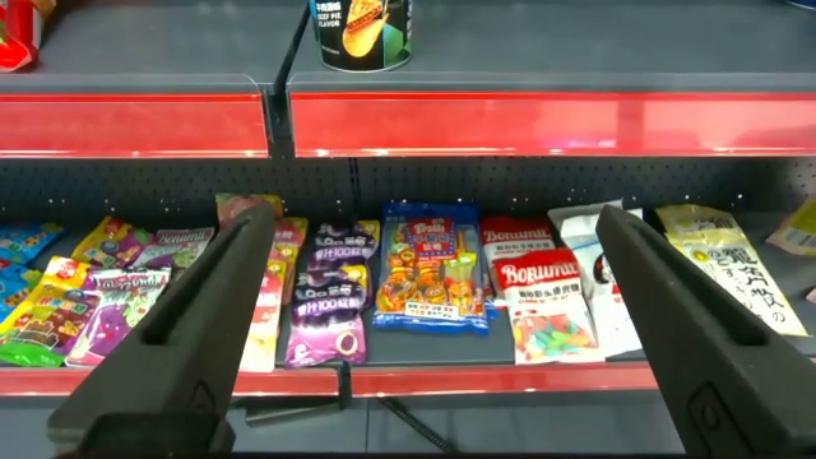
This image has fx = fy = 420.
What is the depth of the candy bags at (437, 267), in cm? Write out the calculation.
Actual span ≈ 15.0 cm
Endpoints: (382, 264), (481, 270)
Apparent span = sqrt((481 - 382)^2 + (270 - 264)^2) = 99 px
Distance from the camera = focal length * actual span / apparent span = 420 * 15.0 / 99 = 63.6 cm
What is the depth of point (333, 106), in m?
0.257
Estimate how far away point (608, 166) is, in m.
0.702
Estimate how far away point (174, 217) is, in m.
0.740
